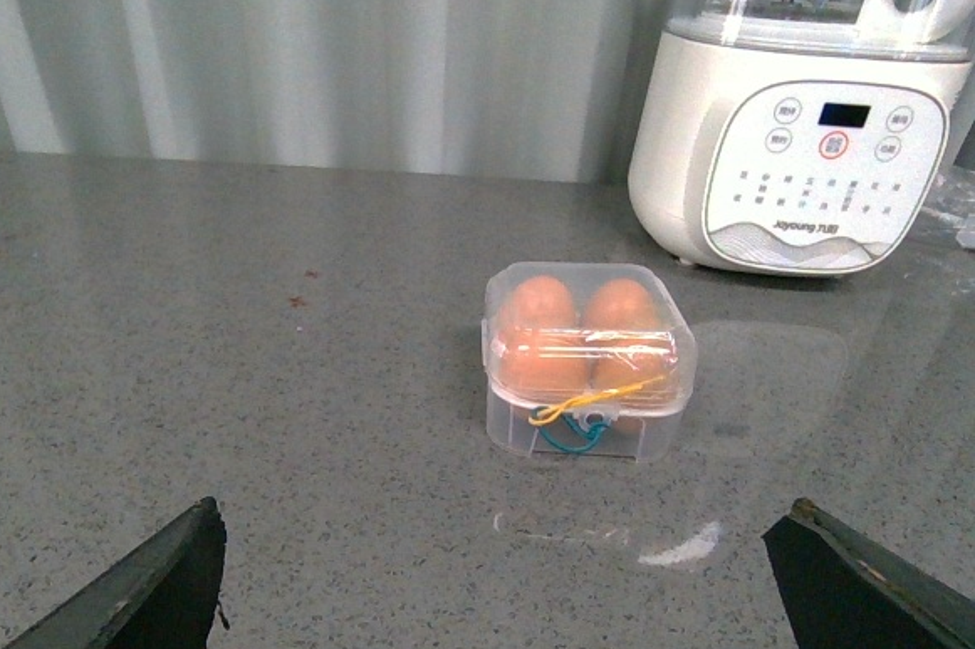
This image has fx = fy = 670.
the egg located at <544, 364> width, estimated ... 4 cm
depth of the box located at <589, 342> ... 31 cm
